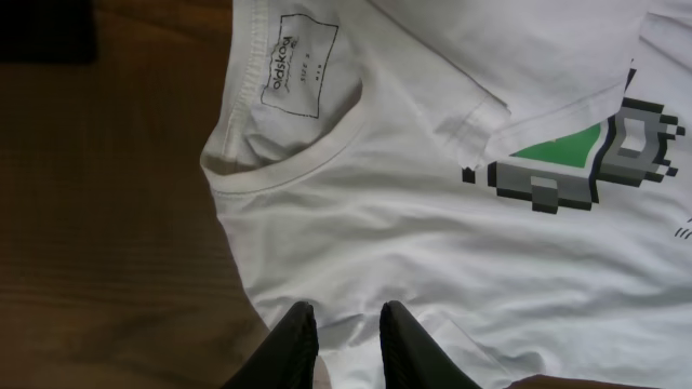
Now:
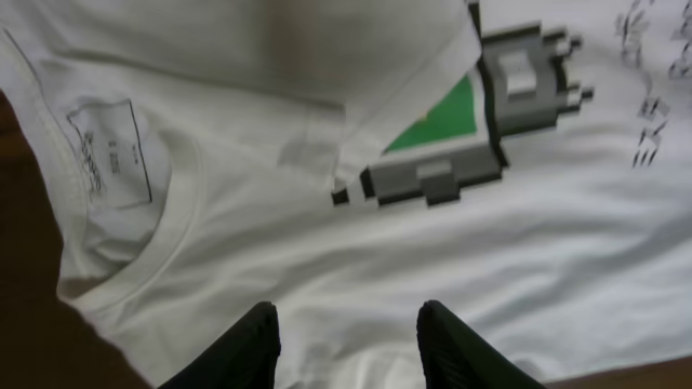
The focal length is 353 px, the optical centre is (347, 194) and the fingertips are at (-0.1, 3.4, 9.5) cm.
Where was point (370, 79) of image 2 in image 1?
[535, 95]
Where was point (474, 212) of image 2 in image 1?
[555, 227]
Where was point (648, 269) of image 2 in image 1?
[651, 315]
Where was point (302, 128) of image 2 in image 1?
[469, 110]
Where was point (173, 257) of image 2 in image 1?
[316, 172]
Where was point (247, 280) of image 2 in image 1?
[366, 215]
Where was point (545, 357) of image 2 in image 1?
[551, 356]
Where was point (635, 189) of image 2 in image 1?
[667, 253]
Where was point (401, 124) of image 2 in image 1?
[537, 139]
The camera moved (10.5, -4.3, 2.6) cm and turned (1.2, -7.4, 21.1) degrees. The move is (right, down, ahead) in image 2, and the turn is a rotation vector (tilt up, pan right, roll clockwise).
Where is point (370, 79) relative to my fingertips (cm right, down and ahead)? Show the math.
Match in image 1: (535, 95)
Lens distortion: small
Without the rotation = (535, 95) rotated by (-1.2, 7.4, -21.1) degrees = (543, 22)
Disparity in x = 543 - 370 = 173 px
Pixels from centre = 543 - 347 = 196 px
Depth = (focal length * move right - pixels from centre * move ahead) / disparity = (353 * 10.5 - 196 * 2.6) / 173 = (3706.5 - 509.6) / 173 = 3196.9 / 173 = 18.5 cm
Right of the camera = (x - centre x) * depth / focal length = (370 - 347) * 18.5 / 353 = 1.2 cm
Down from the camera = (y - centre y) * depth / focal length = (79 - 194) * 18.5 / 353 = -6.0 cm
Offset = (right, down, depth) - fingertips = (1.2, -6.0, 18.5) - (-0.1, 3.4, 9.5) = (1.3, -9.4, 9.0) cm
Would closing now pinch that exact spot? no
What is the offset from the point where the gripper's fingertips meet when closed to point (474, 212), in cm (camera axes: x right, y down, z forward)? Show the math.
Match in image 1: (555, 227)
Lens distortion: small
Without the rotation = (555, 227) rotated by (-1.2, 7.4, -21.1) degrees = (620, 145)
Disparity in x = 620 - 474 = 146 px
Pixels from centre = 620 - 347 = 273 px
Depth = (focal length * move right - pixels from centre * move ahead) / disparity = (353 * 10.5 - 273 * 2.6) / 146 = (3706.5 - 709.8) / 146 = 2996.7 / 146 = 20.5 cm
Right of the camera = (x - centre x) * depth / focal length = (474 - 347) * 20.5 / 353 = 7.4 cm
Down from the camera = (y - centre y) * depth / focal length = (212 - 194) * 20.5 / 353 = 1.0 cm
Offset = (right, down, depth) - fingertips = (7.4, 1.0, 20.5) - (-0.1, 3.4, 9.5) = (7.5, -2.4, 11.0) cm
Would closing now pinch that exact spot? no
